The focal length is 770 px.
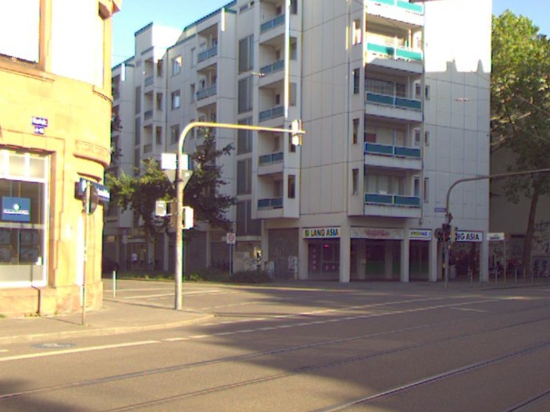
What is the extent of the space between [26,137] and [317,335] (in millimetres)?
7727

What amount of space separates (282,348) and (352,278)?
97.7 ft

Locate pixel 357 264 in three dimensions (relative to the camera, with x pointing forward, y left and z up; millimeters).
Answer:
(50322, -5403, -3758)

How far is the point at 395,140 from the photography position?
148 feet

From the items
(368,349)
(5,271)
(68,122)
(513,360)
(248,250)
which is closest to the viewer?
(513,360)

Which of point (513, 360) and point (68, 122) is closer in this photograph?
point (513, 360)

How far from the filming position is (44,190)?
56.0 ft

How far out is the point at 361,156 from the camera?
43625 millimetres

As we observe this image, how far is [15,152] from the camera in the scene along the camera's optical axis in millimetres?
17101

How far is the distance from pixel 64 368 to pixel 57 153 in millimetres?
8859

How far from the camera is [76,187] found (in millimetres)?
17911

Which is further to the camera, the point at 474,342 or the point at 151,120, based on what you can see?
the point at 151,120

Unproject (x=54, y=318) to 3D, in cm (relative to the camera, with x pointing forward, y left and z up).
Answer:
(1457, 421, -208)

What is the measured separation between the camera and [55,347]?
11.2 metres

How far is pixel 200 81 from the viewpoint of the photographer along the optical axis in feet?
200

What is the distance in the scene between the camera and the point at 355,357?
1048 cm

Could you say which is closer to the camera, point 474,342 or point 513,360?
point 513,360

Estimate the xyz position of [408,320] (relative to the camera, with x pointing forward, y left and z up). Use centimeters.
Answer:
(1622, -282, -234)

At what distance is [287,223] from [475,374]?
133ft

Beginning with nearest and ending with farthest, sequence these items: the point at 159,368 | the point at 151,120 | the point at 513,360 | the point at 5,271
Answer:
the point at 159,368
the point at 513,360
the point at 5,271
the point at 151,120

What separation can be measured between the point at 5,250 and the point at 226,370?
38.0ft

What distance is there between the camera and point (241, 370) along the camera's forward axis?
9429mm

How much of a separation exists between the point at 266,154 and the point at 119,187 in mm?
10600
